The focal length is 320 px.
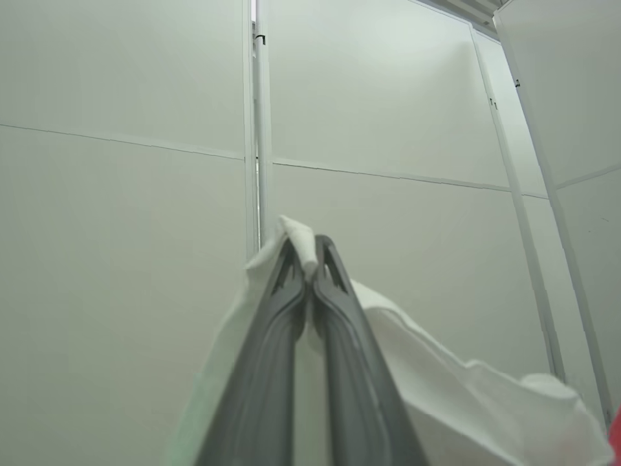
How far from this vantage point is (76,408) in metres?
0.560

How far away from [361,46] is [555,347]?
1.274m

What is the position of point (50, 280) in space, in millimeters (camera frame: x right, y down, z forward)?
(-490, 90, 591)

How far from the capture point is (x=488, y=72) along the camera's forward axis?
138.2cm

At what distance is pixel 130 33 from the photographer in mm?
778

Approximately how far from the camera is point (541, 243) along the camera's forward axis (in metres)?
1.212

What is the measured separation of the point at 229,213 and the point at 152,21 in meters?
0.558

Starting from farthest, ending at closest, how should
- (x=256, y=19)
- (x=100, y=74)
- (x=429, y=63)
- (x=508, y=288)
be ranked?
(x=429, y=63)
(x=508, y=288)
(x=256, y=19)
(x=100, y=74)

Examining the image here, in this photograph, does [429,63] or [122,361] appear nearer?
[122,361]

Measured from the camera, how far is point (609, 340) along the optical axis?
99.2 centimetres

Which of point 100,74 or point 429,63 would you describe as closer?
point 100,74

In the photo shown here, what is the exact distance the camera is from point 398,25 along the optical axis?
3.986ft

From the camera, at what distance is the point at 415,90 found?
115.7cm

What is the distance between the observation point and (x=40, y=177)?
0.623m

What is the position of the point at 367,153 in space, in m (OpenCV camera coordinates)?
(0.182, -0.254, 0.995)

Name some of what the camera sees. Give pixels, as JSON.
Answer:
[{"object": "white sleeve", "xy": [453, 401]}]

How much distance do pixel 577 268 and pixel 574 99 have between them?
1.907ft

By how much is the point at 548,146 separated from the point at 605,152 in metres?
0.177
